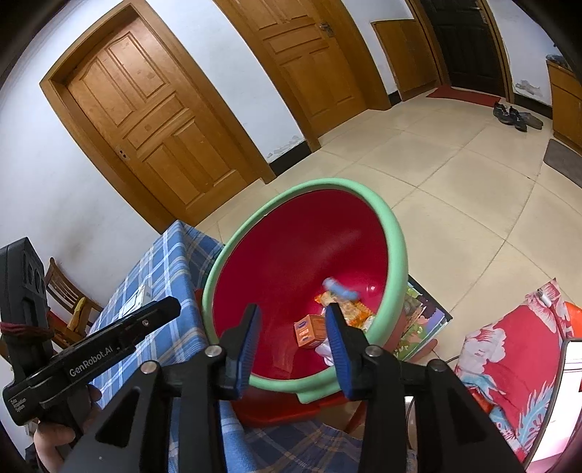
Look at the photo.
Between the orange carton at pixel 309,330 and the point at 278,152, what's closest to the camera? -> orange carton at pixel 309,330
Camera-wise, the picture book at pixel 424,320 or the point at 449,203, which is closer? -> picture book at pixel 424,320
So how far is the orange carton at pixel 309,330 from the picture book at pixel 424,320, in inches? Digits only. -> 8.3
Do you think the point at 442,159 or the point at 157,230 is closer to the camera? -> point at 442,159
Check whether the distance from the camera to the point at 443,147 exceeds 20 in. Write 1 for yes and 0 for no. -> 1
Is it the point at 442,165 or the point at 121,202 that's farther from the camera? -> point at 121,202
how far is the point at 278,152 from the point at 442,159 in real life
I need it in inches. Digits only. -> 44.5
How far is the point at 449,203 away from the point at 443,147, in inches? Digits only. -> 20.4
